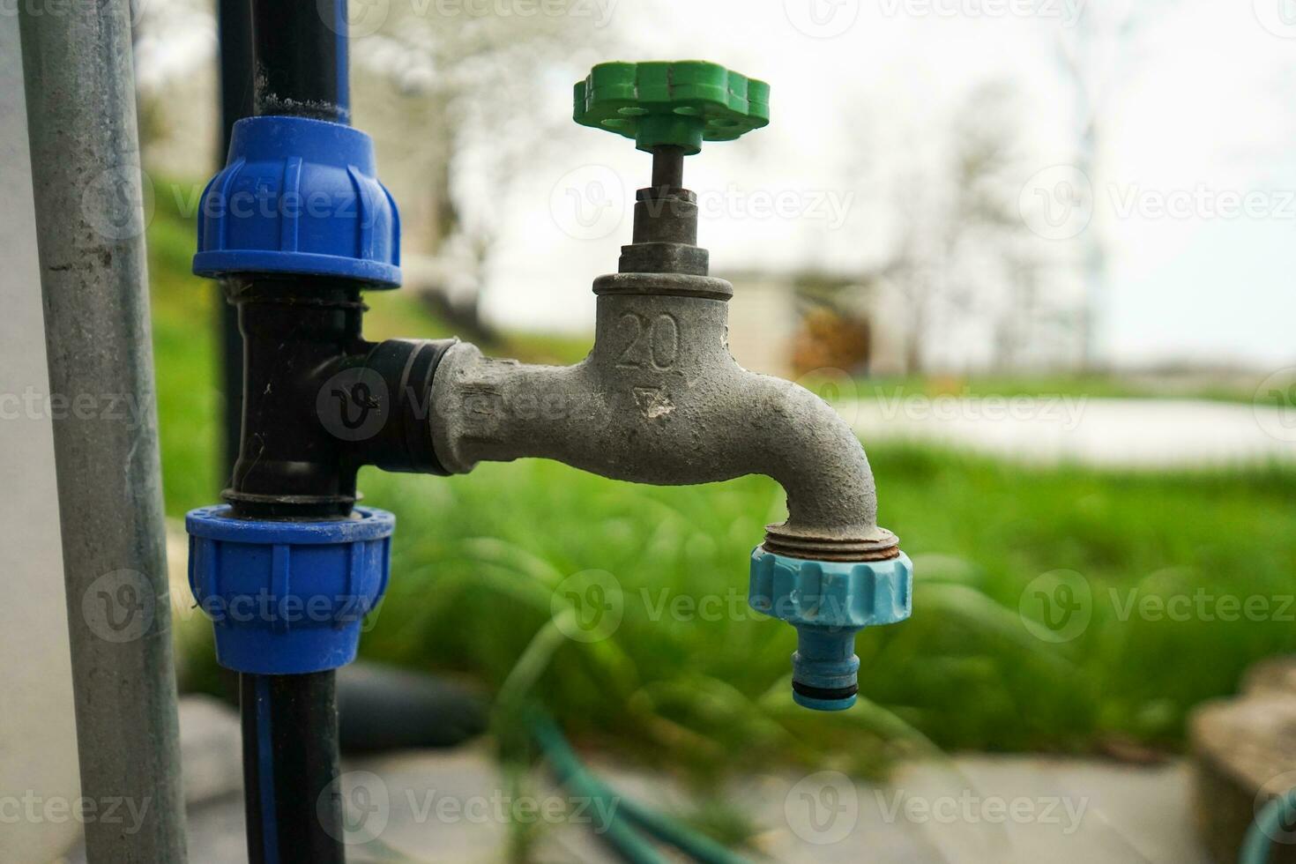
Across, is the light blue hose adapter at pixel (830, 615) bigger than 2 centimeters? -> yes
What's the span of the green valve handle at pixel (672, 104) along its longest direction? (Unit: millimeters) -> 46
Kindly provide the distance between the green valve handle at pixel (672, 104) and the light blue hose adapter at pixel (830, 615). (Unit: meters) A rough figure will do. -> 0.13
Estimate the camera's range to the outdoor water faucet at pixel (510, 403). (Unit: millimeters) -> 307
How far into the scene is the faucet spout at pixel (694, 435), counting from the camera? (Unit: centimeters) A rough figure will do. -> 30
